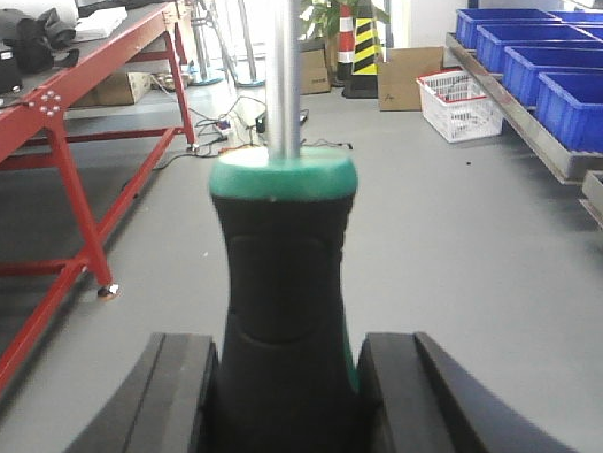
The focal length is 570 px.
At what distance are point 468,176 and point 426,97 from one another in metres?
0.70

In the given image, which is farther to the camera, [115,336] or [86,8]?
[86,8]

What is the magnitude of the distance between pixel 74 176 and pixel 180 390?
1894 millimetres

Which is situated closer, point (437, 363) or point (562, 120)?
point (437, 363)

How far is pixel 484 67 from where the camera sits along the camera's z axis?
271.4 cm

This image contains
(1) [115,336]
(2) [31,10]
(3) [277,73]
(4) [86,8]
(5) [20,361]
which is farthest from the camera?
(4) [86,8]

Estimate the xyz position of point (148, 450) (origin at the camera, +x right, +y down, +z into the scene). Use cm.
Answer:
(-2.1, 3.1, 8.0)

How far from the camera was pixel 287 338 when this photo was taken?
0.304ft

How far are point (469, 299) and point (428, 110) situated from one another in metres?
1.53

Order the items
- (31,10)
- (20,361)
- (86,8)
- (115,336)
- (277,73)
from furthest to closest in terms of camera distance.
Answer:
(86,8) → (31,10) → (115,336) → (20,361) → (277,73)

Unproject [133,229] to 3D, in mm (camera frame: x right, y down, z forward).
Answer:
(-738, 13, 2489)

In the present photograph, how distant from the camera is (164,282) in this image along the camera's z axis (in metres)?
2.11

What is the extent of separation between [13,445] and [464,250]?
155.2cm

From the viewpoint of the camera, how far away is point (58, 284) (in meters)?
1.91

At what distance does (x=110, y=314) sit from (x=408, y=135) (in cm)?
180.9

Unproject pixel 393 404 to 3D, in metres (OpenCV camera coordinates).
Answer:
(0.015, 0.028, 0.091)

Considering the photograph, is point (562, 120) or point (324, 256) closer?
point (324, 256)

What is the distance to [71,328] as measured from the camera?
1932 mm

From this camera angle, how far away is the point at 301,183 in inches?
3.38

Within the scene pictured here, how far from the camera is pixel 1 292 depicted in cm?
213.7

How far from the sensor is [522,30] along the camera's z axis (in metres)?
2.76

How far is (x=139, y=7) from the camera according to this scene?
2.93 meters

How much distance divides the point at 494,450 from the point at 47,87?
1.87 metres
